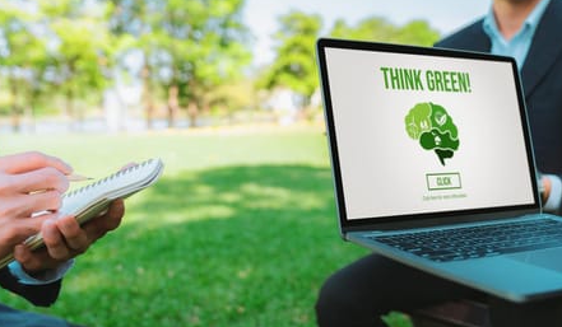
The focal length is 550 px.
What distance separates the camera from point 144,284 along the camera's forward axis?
450cm

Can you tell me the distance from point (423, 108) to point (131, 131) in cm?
2861

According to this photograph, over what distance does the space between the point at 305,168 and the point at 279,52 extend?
34.3 metres

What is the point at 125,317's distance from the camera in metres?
3.77

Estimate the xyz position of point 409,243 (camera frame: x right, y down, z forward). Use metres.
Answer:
(0.30, 0.19, 1.26)

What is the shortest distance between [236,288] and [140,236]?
217 cm

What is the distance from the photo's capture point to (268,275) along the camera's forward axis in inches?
183

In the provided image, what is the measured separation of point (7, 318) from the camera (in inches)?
57.0

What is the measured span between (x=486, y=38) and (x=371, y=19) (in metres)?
61.8

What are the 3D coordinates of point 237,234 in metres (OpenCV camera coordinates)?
(-0.48, 0.79, 6.11)

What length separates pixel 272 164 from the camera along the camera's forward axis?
1326 centimetres

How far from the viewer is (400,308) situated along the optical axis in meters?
2.07

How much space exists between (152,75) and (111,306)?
33.4m

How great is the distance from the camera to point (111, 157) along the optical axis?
14659 millimetres

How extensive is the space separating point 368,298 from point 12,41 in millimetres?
28253

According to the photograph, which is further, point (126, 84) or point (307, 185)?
point (126, 84)

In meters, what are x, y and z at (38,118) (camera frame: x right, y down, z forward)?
(-17.97, -3.31, 41.92)

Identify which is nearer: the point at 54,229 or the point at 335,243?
the point at 54,229

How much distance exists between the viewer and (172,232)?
6.28 metres

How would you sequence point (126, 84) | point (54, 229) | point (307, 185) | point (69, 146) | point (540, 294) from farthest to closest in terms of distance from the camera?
point (126, 84) → point (69, 146) → point (307, 185) → point (54, 229) → point (540, 294)

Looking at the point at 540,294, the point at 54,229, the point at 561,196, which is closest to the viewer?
the point at 540,294

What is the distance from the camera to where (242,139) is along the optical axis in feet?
77.0

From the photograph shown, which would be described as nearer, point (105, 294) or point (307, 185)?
point (105, 294)
